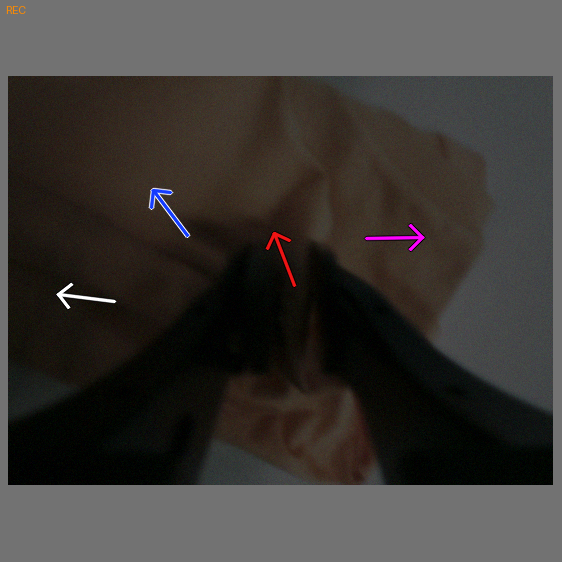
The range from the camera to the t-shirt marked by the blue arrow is 5 inches.
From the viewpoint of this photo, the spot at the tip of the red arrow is 5 inches away.
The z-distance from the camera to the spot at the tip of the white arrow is 5 inches.
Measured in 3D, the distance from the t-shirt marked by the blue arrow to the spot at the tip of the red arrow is 2 inches.
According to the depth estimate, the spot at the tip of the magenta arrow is 6 inches from the camera.
